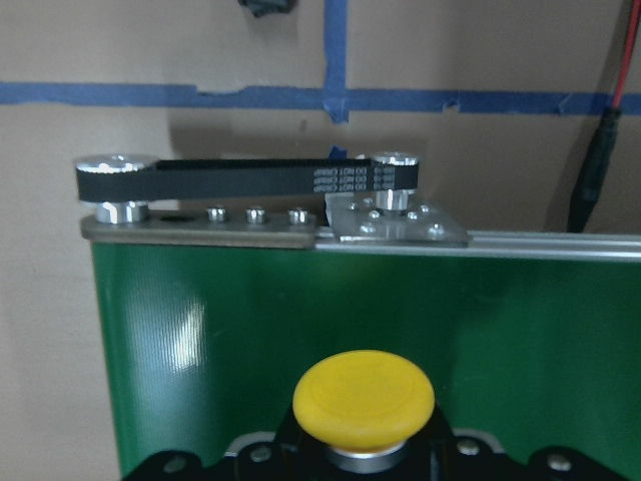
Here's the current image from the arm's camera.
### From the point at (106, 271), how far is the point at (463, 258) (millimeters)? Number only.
122

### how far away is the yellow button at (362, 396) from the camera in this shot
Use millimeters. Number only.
124

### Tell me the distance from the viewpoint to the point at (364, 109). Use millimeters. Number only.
213

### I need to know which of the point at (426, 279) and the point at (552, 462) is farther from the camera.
point at (426, 279)

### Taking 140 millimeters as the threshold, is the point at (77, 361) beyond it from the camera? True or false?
true

